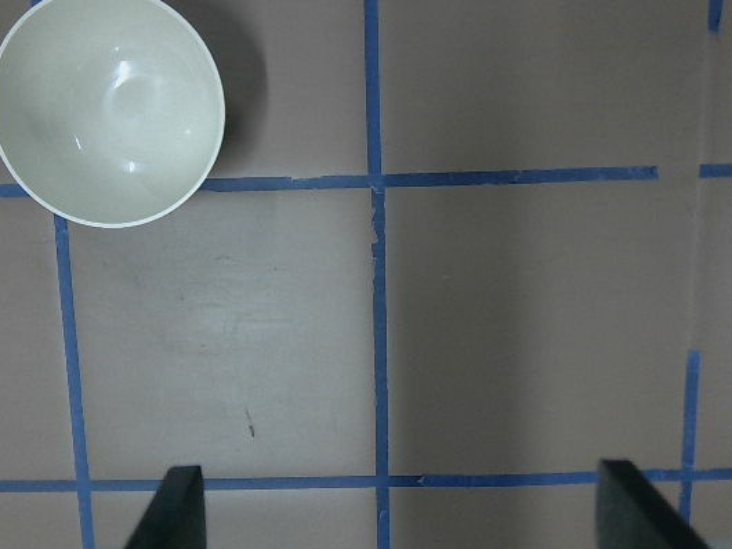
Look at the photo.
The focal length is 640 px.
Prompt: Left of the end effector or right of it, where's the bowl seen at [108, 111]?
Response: left

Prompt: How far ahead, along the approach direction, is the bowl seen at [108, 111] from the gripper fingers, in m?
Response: 0.321

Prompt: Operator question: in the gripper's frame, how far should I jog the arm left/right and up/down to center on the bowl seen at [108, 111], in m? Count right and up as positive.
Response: (-0.188, 0.120)

